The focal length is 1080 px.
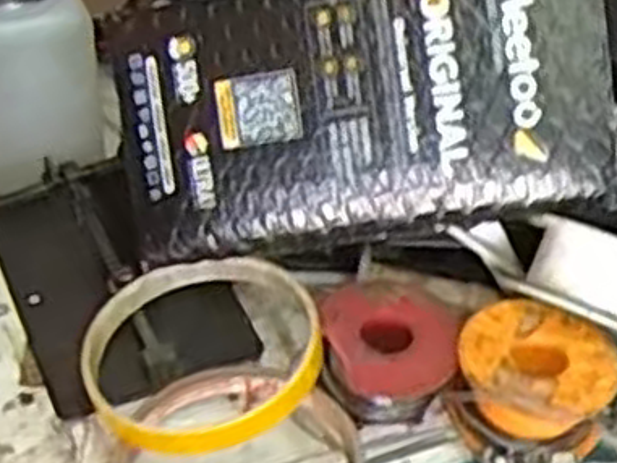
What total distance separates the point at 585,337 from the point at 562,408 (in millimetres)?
32

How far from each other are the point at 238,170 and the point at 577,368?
0.446ft

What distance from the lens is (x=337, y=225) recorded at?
39.4 centimetres

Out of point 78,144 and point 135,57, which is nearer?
point 135,57

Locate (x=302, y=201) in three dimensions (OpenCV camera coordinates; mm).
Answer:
(-2, -11, 391)

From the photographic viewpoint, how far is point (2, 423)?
14.79 inches

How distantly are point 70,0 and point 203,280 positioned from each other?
4.72 inches

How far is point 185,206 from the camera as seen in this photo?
1.284ft

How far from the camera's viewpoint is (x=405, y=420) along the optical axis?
1.261ft

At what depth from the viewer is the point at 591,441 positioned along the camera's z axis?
0.379 metres

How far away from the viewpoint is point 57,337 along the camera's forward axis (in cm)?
40.0

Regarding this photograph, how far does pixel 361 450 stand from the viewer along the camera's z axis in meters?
0.369

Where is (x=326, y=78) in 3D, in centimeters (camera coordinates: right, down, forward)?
(0.6, -5.4, 38.3)

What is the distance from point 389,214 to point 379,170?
0.017m

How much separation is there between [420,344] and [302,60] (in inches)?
4.27

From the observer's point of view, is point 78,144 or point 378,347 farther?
point 78,144

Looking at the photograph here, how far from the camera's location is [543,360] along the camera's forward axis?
1.235ft

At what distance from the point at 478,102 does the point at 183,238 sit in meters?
0.116

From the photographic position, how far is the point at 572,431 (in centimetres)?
37.8

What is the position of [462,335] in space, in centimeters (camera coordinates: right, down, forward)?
(5.3, 3.6, 37.9)

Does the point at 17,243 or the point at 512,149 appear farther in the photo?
the point at 17,243
